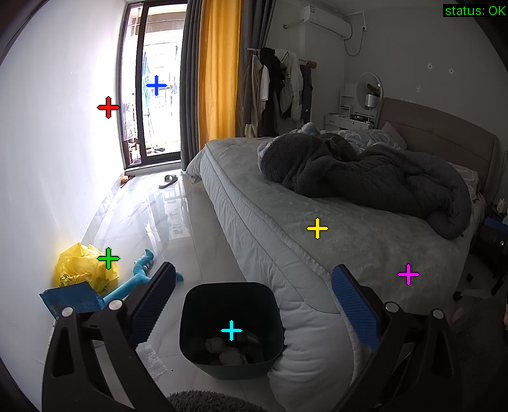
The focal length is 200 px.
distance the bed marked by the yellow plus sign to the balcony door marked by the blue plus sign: 233 cm.
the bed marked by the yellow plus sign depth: 40 cm.
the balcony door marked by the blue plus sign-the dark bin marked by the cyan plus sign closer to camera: The dark bin.
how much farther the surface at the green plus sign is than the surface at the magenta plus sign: 43 cm.
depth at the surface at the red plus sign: 133 cm.
